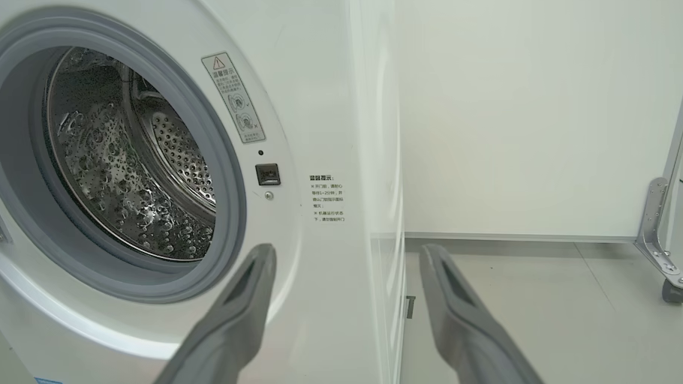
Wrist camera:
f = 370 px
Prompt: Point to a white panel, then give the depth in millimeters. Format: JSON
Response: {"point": [528, 102], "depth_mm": 732}

